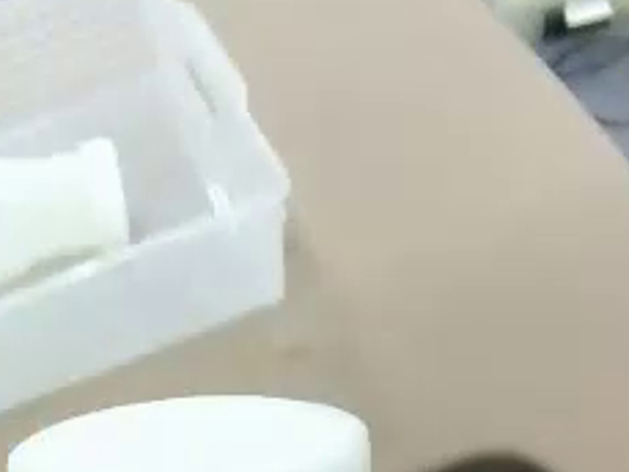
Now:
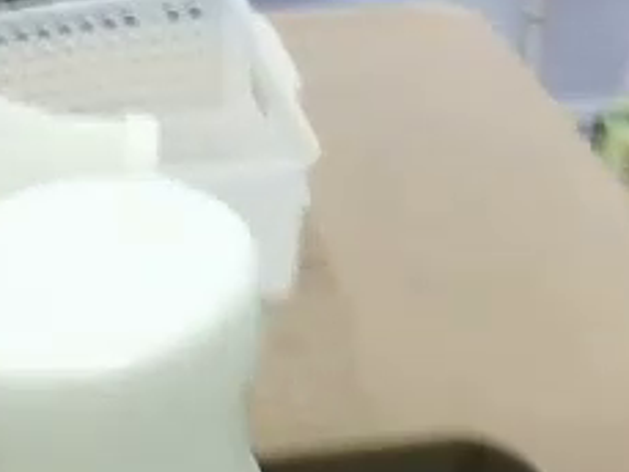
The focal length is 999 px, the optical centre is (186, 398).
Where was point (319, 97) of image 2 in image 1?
[251, 37]
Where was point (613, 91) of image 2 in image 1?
out of view
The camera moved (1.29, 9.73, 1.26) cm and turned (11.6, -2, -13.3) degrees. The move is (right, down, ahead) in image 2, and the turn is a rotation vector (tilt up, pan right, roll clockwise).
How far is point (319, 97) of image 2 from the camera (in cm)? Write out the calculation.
Same point in image 1: (251, 37)
Lens distortion: too large to triangulate
Estimated depth ≈ 56.0 cm
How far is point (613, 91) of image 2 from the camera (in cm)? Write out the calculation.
Same point in image 1: out of view, so can't triangulate
Estimated depth ≈ 242.8 cm
